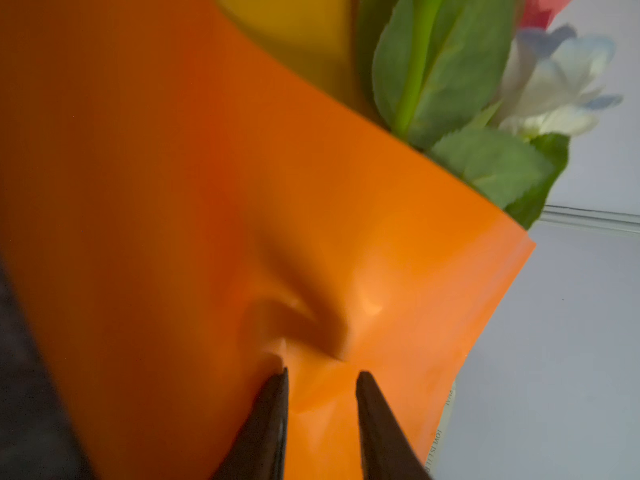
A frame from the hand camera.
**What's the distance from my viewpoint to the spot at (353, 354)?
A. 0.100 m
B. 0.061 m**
A.

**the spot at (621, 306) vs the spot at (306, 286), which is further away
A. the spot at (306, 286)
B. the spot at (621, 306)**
B.

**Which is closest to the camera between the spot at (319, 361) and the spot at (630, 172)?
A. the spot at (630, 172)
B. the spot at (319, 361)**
B.

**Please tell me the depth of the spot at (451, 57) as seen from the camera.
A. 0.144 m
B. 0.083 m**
B.

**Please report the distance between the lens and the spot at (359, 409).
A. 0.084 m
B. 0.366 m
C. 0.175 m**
A.

